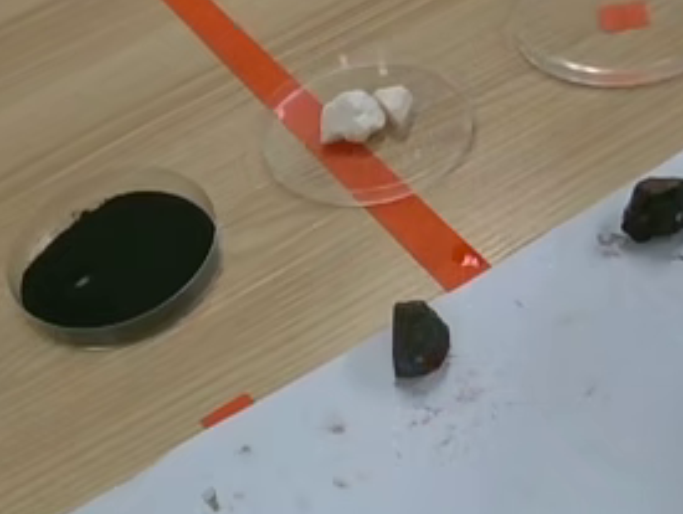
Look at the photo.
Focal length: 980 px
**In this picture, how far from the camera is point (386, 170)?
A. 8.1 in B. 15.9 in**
B. 15.9 in

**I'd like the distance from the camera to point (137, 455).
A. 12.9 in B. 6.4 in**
A. 12.9 in

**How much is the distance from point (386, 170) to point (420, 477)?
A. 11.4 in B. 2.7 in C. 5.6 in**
C. 5.6 in

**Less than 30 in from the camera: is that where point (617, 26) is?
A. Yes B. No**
A. Yes

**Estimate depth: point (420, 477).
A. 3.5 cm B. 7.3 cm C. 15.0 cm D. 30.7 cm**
D. 30.7 cm

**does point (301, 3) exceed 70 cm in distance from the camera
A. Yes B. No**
B. No

